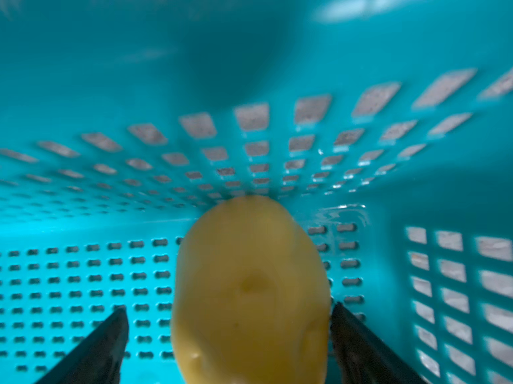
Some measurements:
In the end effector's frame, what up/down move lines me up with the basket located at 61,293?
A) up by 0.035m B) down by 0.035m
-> B
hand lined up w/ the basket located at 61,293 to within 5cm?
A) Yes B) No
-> B
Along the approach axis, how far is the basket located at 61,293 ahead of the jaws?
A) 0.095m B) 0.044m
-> B
